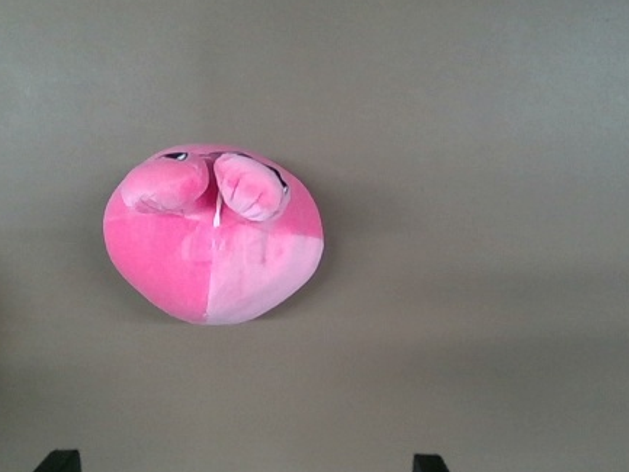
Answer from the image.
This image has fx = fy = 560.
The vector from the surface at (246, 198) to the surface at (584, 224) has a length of 376mm.
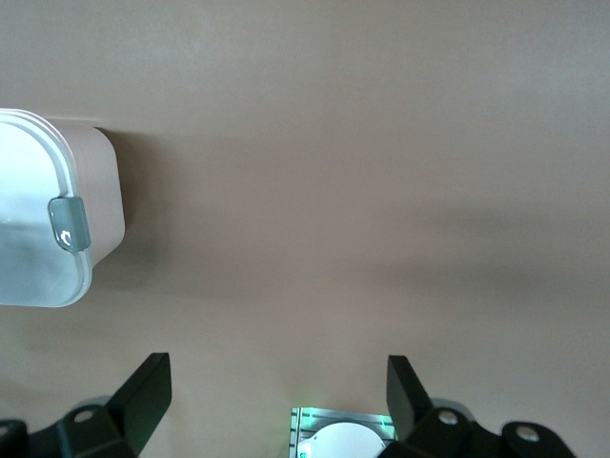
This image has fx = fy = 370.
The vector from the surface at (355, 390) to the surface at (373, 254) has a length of 264mm.
